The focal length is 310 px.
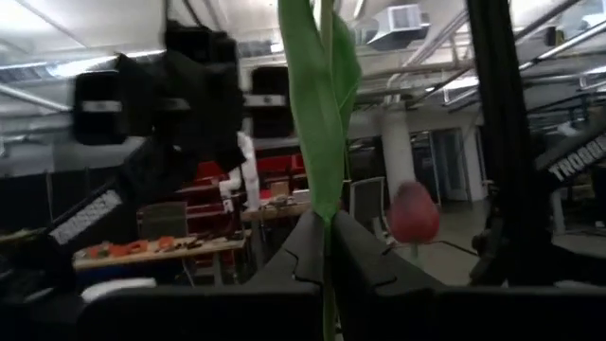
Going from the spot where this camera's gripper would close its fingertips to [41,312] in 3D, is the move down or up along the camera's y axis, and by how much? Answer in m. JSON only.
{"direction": "down", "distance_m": 0.150}

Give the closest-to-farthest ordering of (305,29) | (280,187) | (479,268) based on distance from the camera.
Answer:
(305,29)
(479,268)
(280,187)

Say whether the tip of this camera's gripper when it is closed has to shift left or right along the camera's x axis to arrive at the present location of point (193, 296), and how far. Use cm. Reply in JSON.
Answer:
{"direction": "left", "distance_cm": 2.3}

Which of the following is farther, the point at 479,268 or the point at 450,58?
the point at 450,58

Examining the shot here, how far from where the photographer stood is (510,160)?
331mm

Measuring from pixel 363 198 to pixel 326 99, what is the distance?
271.9cm

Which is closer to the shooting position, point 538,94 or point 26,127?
point 26,127

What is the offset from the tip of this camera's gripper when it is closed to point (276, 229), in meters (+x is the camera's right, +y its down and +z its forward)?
(-0.333, 0.611, 3.318)

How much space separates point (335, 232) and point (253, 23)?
3.85 metres

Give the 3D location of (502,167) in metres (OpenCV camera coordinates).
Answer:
(0.218, -0.007, 0.335)

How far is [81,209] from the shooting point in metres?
0.37

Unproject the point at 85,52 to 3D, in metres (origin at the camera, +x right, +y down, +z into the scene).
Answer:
(-2.602, -1.432, 3.597)

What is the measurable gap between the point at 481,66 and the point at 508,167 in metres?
0.12

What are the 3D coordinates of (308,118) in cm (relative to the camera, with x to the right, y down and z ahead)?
(0.1, -1.8, 10.2)

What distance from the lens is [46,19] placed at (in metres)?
3.09

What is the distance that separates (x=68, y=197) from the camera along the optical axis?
3.83 meters

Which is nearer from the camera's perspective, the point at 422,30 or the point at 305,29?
the point at 305,29

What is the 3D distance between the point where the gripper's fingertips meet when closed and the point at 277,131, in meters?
0.19

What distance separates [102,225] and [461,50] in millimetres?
5091

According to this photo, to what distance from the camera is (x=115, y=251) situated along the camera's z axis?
2438 mm

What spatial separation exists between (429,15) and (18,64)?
482.4 cm

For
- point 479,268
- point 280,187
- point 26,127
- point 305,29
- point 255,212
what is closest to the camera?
point 305,29

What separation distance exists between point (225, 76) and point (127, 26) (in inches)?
154.73

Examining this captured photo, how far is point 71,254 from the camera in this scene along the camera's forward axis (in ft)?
1.25

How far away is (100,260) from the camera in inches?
90.36

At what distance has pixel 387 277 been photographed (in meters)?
0.06

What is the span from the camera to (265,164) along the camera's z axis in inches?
152.93
